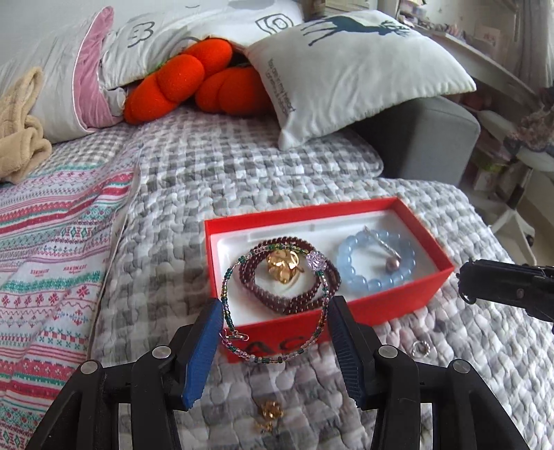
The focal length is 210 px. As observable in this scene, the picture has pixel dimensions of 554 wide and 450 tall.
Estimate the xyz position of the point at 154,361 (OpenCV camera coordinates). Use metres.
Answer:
(-0.042, 0.044, 0.072)

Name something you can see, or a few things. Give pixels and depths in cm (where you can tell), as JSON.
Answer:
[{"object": "red box", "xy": [398, 304], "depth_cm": 17.5}, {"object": "pale blue bead bracelet", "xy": [374, 277]}, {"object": "small ring", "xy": [420, 348]}, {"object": "orange cushion", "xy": [194, 79], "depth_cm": 53.5}, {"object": "dark red bead bracelet", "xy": [263, 294]}, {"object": "striped blanket", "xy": [52, 242]}]

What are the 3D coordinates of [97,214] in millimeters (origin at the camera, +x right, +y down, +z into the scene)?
(-277, -29, 323)

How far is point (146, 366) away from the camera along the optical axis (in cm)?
6.9

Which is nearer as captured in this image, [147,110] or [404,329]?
[404,329]

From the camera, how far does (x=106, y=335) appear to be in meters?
0.176

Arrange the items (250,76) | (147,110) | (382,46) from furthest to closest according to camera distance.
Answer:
(147,110) > (250,76) > (382,46)

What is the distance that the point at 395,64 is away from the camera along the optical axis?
338 mm

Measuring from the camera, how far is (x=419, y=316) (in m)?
0.200

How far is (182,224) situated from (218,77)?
1.584 feet

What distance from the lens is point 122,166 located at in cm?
39.0

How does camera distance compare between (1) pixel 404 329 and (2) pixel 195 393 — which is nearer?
(2) pixel 195 393

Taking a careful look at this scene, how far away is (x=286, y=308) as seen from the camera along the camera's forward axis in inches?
6.31

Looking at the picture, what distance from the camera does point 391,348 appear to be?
0.078 metres

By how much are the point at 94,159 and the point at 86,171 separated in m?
0.067

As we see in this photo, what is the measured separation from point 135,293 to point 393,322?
0.231 metres

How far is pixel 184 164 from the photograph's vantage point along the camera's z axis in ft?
1.299

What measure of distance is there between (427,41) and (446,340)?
52.2 cm
